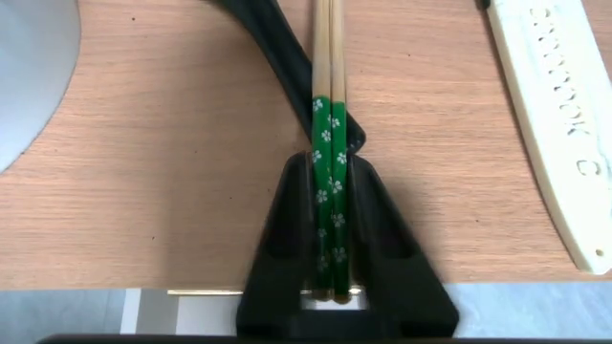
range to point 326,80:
0.14 m.
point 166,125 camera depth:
0.15 m.
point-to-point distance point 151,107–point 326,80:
0.09 m.
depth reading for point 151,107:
0.16 m.
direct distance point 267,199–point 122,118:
0.09 m.
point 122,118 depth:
0.16 m.
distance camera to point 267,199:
0.14 m.
